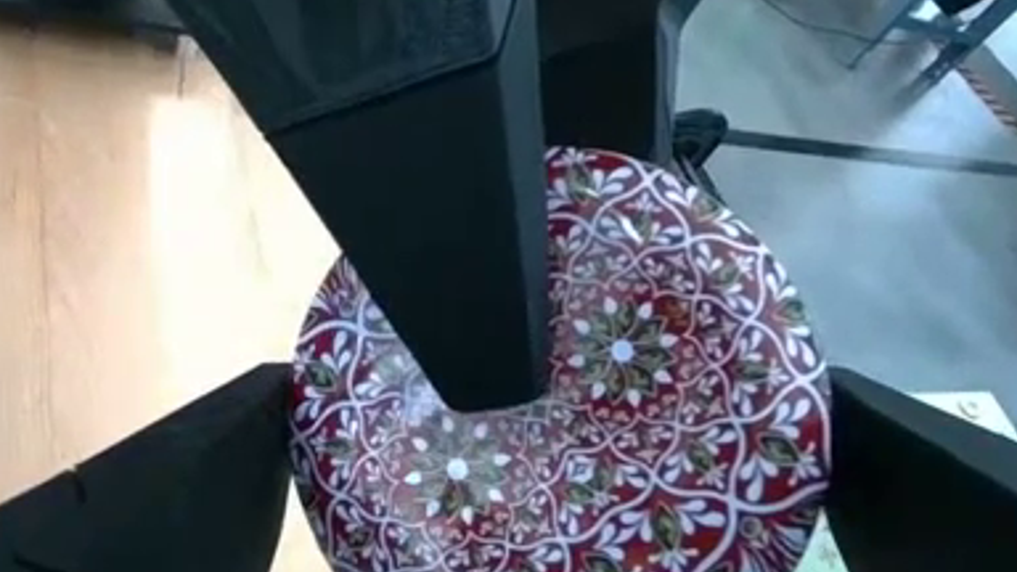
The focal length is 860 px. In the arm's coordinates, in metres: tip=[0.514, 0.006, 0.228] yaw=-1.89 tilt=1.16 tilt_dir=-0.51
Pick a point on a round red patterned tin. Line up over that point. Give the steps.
Round red patterned tin: pixel (565, 536)
Where the gripper would land: (563, 403)
Error right in the picture ≈ -0.003 m
Error up in the picture ≈ -0.020 m
Picture right, in the arm's axes = (cos(yaw), sin(yaw)) = (cos(-1.89), sin(-1.89)) = (-0.314, -0.949)
Picture up, in the arm's axes = (-sin(yaw), cos(yaw)) = (0.949, -0.314)
Move = error right × picture right + error up × picture up = -0.003 × (-0.314, -0.949) + (-0.020) × (0.949, -0.314) = (-0.018, 0.009) m
New position = tip + move = (0.514, 0.006) + (-0.018, 0.009) = (0.496, 0.015) m
Distance to move = √((-0.018)² + 0.009²) = 0.02012 m
Lined up before the move (within 0.02 m)? 0.02012 ≥ 0.02, so no
